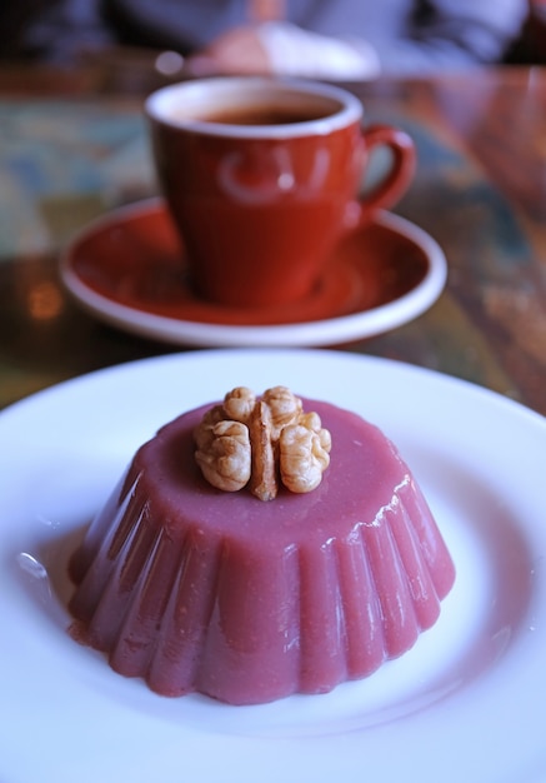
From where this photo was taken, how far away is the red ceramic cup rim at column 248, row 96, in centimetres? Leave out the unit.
49.0

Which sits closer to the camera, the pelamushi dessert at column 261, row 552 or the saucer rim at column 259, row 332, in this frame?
pelamushi dessert

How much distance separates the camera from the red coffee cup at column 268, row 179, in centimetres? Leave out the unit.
44.4

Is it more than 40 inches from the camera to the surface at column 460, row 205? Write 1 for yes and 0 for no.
0

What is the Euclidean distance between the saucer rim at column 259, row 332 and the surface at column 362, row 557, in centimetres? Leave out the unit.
10.4

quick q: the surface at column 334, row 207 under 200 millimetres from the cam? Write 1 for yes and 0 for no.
0

